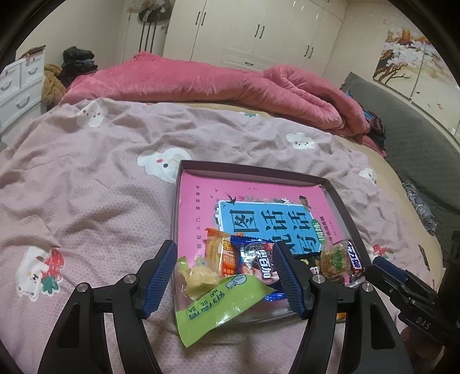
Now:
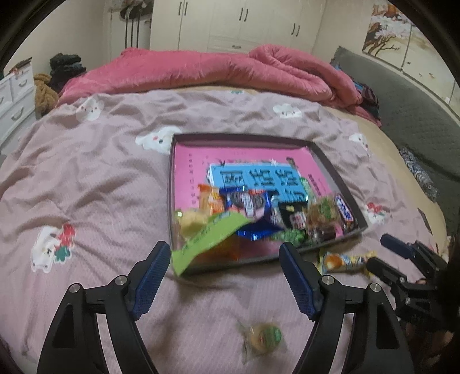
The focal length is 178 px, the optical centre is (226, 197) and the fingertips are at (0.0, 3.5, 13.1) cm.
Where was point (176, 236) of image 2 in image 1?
[180, 291]
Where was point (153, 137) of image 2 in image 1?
[158, 159]
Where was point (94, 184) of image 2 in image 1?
[87, 210]
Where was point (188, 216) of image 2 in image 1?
[197, 275]
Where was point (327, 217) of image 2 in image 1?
[338, 267]
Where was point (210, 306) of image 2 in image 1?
[212, 361]
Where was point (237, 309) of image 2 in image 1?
[240, 364]
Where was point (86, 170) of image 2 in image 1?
[79, 189]
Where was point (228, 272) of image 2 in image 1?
[234, 331]
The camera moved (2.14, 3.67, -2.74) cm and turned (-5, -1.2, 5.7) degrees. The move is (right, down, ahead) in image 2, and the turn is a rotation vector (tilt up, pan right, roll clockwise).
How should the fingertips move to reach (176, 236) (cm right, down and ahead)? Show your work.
In image 1: (180, 291)
Lens distortion: too large to triangulate
Estimated depth ≈ 18.3 cm
Right of the camera ≈ -5.3 cm
Down from the camera ≈ 4.3 cm
From the fingertips = (right, down, depth) - fingertips = (-5.3, 4.3, 18.3) - (0.0, 3.5, 13.1) = (-5.3, 0.8, 5.2) cm
Would the fingertips close on that exact spot? no
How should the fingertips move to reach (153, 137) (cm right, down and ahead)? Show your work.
In image 1: (158, 159)
Lens distortion: too large to triangulate
Estimated depth ≈ 30.7 cm
Right of the camera ≈ -13.9 cm
Down from the camera ≈ -11.4 cm
From the fingertips = (right, down, depth) - fingertips = (-13.9, -11.4, 30.7) - (0.0, 3.5, 13.1) = (-13.9, -14.9, 17.6) cm
Would the fingertips close on that exact spot? no
